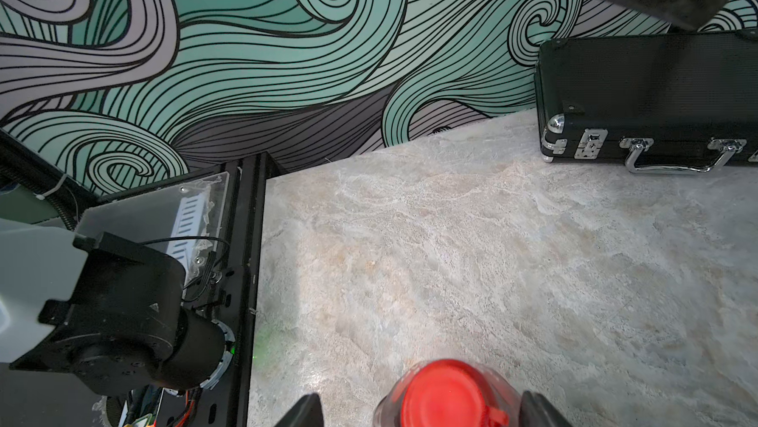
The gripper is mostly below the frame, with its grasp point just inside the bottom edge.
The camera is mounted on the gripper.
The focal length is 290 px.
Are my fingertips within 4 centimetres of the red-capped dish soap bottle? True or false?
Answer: True.
